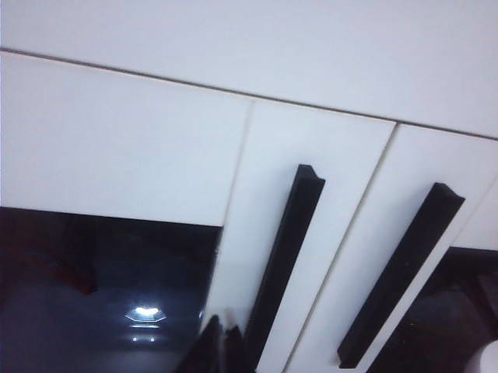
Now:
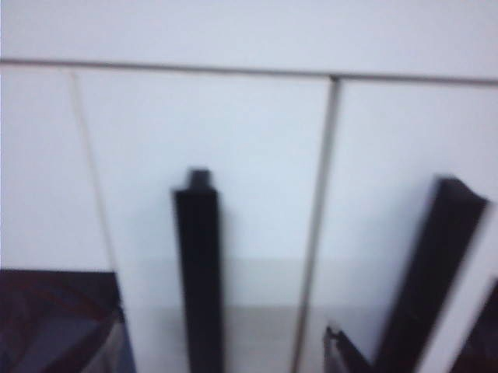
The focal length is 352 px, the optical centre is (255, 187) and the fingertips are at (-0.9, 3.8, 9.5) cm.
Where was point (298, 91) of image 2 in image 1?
[376, 127]
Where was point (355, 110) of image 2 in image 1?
[402, 142]
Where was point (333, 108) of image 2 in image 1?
[390, 139]
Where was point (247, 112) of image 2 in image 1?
[345, 134]
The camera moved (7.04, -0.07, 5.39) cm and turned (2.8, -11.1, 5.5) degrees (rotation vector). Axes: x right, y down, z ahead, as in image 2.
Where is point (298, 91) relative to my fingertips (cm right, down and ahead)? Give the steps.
Match in image 1: (376, 127)
Lens distortion: small
With the camera's turn undone = (376, 127) rotated by (-2.8, 11.1, -5.5) degrees = (451, 124)
Shift in x = 451 - 298 = 153 px
Pixels from centre = 451 - 255 = 196 px
Depth = (focal length * move right - pixels from centre * move ahead) / shift = (352 * 7.04 - 196 * 5.39) / 153 = (2478.08 - 1056.44) / 153 = 1421.64 / 153 = 9.3 cm
Right of the camera = (x - centre x) * depth / focal length = (298 - 255) * 9.3 / 352 = 1.1 cm
Down from the camera = (y - centre y) * depth / focal length = (91 - 187) * 9.3 / 352 = -2.5 cm
From the fingertips = (right, down, depth) - fingertips = (1.1, -2.5, 9.3) - (-0.9, 3.8, 9.5) = (2.0, -6.3, -0.2) cm
Would closing now pinch that exact spot? no
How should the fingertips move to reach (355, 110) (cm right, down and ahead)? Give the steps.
Match in image 1: (402, 142)
Lens distortion: small
With the camera's turn undone = (402, 142) rotated by (-2.8, 11.1, -5.5) degrees = (484, 137)
Shift in x = 484 - 355 = 129 px
Pixels from centre = 484 - 255 = 229 px
Depth = (focal length * move right - pixels from centre * move ahead) / shift = (352 * 7.04 - 229 * 5.39) / 129 = (2478.08 - 1234.31) / 129 = 1243.77 / 129 = 9.6 cm
Right of the camera = (x - centre x) * depth / focal length = (355 - 255) * 9.6 / 352 = 2.7 cm
Down from the camera = (y - centre y) * depth / focal length = (110 - 187) * 9.6 / 352 = -2.1 cm
From the fingertips = (right, down, depth) - fingertips = (2.7, -2.1, 9.6) - (-0.9, 3.8, 9.5) = (3.6, -5.9, 0.1) cm
Would closing now pinch that exact spot? no
